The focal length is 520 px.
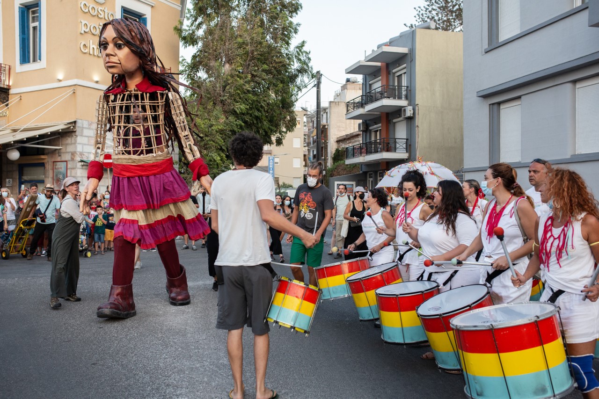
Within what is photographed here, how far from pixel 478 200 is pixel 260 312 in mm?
5053

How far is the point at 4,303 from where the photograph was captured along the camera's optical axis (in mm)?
6613

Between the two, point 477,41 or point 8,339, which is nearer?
point 8,339

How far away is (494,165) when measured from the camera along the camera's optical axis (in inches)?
178

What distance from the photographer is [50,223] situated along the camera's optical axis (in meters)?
12.4

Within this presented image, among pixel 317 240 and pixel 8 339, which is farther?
pixel 8 339

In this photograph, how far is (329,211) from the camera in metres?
7.09

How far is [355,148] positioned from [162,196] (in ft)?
86.8

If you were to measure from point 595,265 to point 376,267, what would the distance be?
88.7 inches

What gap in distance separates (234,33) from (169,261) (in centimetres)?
1784

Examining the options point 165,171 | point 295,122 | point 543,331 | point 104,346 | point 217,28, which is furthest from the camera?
point 295,122

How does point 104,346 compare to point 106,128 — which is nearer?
point 104,346

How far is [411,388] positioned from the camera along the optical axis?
401 cm

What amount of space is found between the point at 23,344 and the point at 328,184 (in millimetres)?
37507

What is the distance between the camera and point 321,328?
5.81 metres

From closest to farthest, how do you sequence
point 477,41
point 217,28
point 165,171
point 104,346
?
point 104,346
point 165,171
point 477,41
point 217,28

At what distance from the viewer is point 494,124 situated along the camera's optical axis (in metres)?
15.4

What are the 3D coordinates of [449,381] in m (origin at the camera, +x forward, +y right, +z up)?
(4.15, 1.20, -1.46)

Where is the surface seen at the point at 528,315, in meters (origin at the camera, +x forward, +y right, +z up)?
(3.18, 1.40, -0.71)

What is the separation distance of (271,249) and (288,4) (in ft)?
49.3

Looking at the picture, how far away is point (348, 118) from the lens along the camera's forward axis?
3191cm

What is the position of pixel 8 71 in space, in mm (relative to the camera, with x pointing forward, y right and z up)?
(18766, -10531, 4635)

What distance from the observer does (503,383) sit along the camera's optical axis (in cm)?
291
